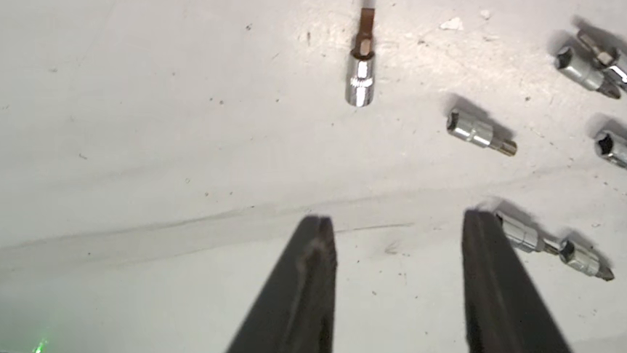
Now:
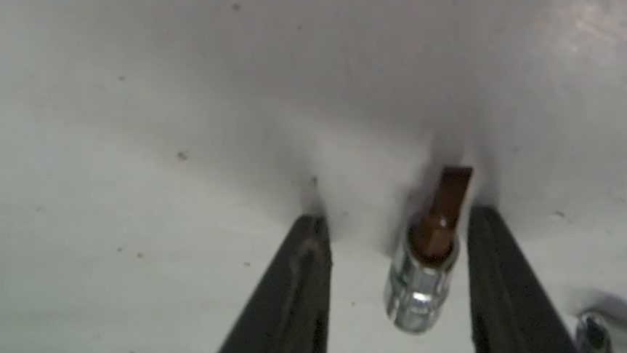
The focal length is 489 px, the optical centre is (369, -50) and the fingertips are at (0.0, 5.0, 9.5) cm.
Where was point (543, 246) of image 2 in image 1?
[418, 64]
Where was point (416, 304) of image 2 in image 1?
[358, 88]
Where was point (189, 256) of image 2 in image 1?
[246, 98]
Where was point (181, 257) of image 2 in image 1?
[242, 99]
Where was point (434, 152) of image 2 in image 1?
[358, 4]
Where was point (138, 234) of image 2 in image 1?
[221, 85]
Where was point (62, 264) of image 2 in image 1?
[177, 116]
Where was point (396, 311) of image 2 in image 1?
[351, 97]
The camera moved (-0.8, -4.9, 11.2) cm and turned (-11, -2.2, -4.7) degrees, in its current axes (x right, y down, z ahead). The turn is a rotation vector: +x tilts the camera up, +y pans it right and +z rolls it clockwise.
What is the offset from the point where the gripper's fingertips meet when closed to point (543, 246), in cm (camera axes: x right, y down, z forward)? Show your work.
Match in image 1: (418, 64)
Lens distortion: small
Without the rotation = (418, 64) rotated by (11, 2.2, 4.7) degrees = (430, -27)
Parallax in y = -27 - 246 = -273 px
Pixels from centre = -27 - (-50) = 23 px
Depth = (focal length * move down - pixels from centre * move ahead) / parallax = (489 * (-4.9) - 23 * 11.2) / (-273) = (-2396.1 - 257.6) / (-273) = -2653.7 / (-273) = 9.7 cm
Right of the camera ≈ 3.5 cm
Down from the camera ≈ 5.5 cm
From the fingertips = (right, down, depth) - fingertips = (3.5, 5.5, 9.7) - (0.0, 5.0, 9.5) = (3.5, 0.5, 0.2) cm
Between the fingers? maybe
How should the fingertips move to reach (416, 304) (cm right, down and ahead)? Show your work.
Match in image 1: (358, 88)
Lens distortion: small
Without the rotation = (358, 88) rotated by (11, 2.2, 4.7) degrees = (370, -10)
Parallax in y = -10 - 304 = -314 px
Pixels from centre = -10 - (-50) = 40 px
Depth = (focal length * move down - pixels from centre * move ahead) / parallax = (489 * (-4.9) - 40 * 11.2) / (-314) = (-2396.1 - 448) / (-314) = -2844.1 / (-314) = 9.1 cm
Right of the camera ≈ 0.9 cm
Down from the camera ≈ 6.1 cm
From the fingertips = (right, down, depth) - fingertips = (0.9, 6.1, 9.1) - (0.0, 5.0, 9.5) = (0.9, 1.1, -0.4) cm
Between the fingers? yes
